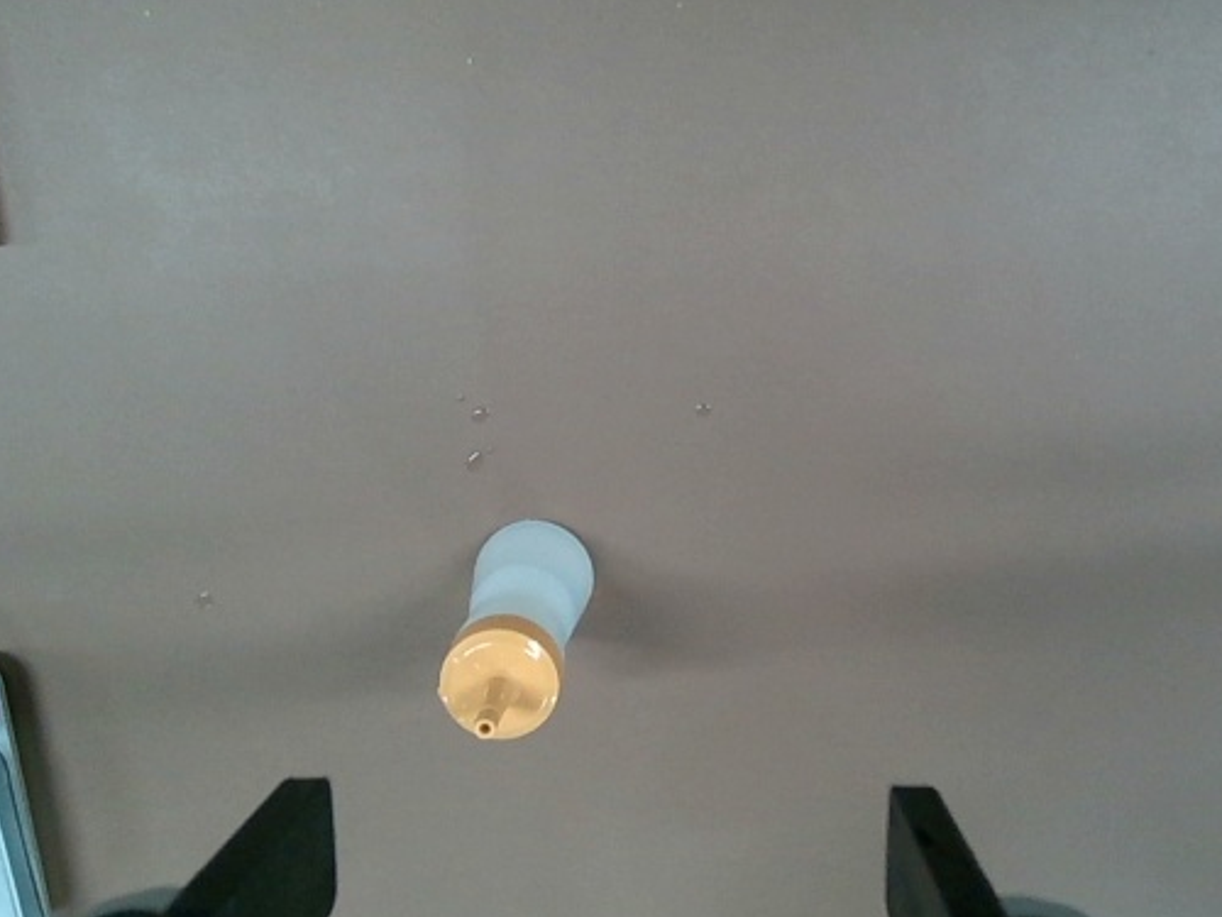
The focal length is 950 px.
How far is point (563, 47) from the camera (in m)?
0.52
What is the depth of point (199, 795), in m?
0.60
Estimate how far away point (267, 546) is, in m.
0.57
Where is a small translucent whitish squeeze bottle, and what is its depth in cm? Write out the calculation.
Location: (504, 666)
Edges: (469, 615), (562, 645)
Apparent size = √((562 − 469)² + (645 − 615)²) = 98 px
Physical size ≈ 4.6 cm
Depth = focal length × physical size / apparent size = 950 × 4.6 / 98 = 44.6 cm
